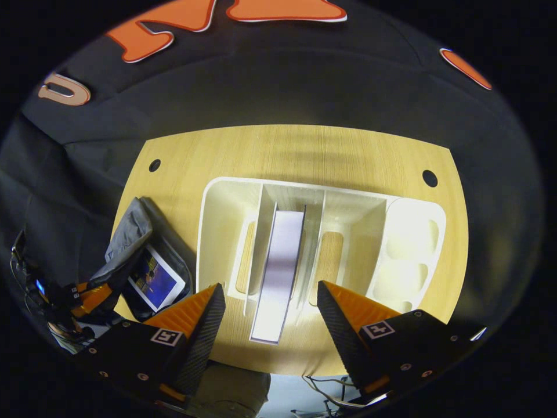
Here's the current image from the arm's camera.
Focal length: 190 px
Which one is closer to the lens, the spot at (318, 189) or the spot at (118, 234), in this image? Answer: spot at (318, 189)
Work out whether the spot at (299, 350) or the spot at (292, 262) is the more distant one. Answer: spot at (299, 350)
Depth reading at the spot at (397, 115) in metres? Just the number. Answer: 0.320
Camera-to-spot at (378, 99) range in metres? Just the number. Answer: 0.283
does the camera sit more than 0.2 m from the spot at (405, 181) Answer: Yes
